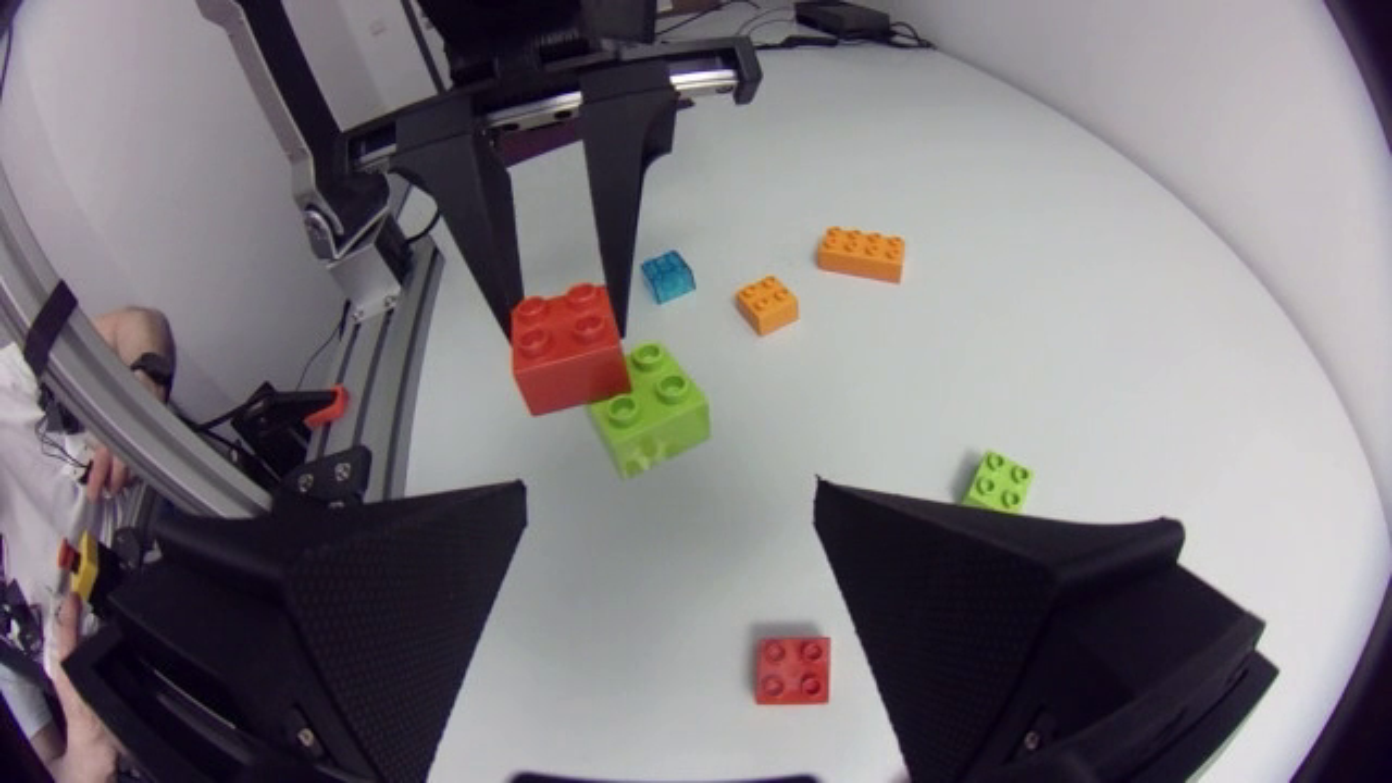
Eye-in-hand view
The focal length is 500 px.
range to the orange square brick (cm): 32.4
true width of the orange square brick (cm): 3.8
